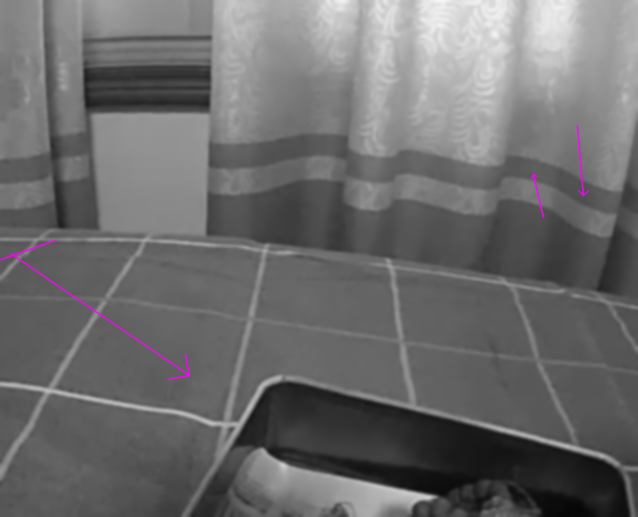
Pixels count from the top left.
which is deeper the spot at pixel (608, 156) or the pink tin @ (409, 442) The spot at pixel (608, 156).
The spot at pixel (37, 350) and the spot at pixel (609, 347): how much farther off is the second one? 0.081m.
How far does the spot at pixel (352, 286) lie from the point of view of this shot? 0.401m.
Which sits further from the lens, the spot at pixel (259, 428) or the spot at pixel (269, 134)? The spot at pixel (269, 134).
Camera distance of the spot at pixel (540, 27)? 0.717m.
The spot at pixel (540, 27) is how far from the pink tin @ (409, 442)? 0.678m.
